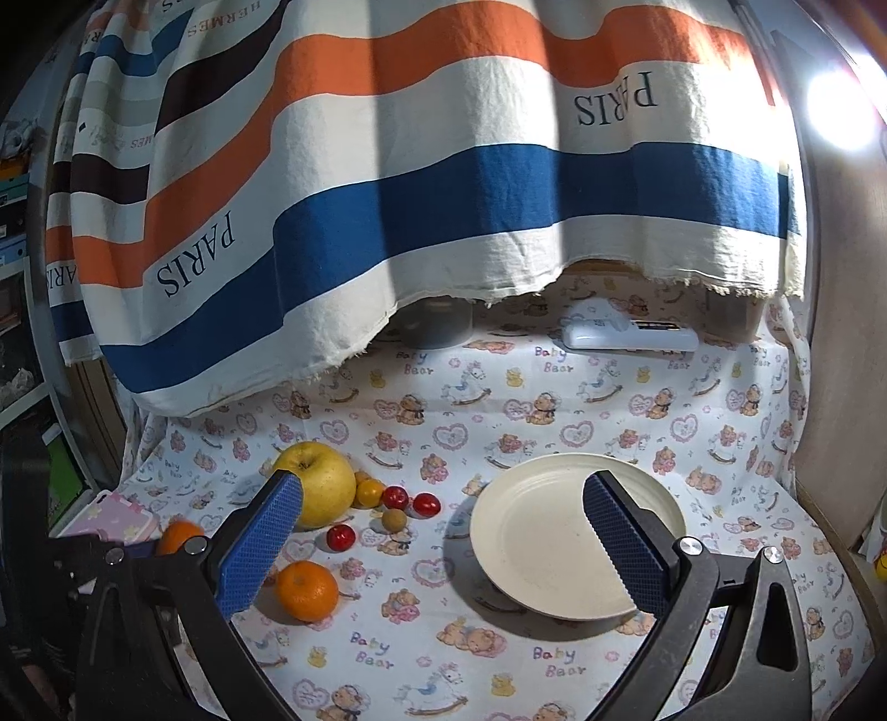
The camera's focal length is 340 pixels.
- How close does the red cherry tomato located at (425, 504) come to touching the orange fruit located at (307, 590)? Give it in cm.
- Approx. 11.0 centimetres.
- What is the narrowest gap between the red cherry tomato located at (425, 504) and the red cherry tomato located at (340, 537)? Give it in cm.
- Approx. 6.4 centimetres.
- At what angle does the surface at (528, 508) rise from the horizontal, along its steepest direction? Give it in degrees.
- Approx. 5°.
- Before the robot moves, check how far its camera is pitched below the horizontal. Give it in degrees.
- Approx. 21°.
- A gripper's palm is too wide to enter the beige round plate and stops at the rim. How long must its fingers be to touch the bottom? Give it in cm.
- Approx. 2.0 centimetres.
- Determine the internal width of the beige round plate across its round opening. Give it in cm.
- Approx. 17.9 centimetres.
